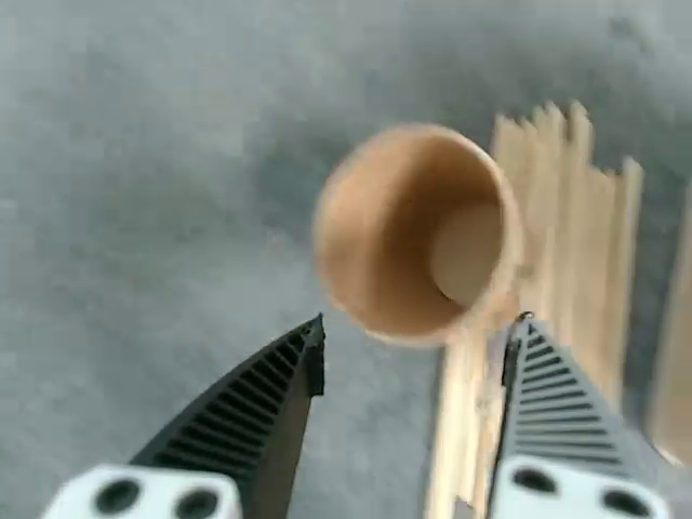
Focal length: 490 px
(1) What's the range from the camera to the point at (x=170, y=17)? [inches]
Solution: About 11.5 inches
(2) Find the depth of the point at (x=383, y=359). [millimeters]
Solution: About 251 millimeters
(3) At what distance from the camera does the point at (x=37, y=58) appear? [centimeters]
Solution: About 31.1 centimeters
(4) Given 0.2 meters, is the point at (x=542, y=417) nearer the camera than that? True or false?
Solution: True
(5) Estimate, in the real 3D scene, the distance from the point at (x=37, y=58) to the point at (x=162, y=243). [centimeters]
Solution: About 15.3 centimeters
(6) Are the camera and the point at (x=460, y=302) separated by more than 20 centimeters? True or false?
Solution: True
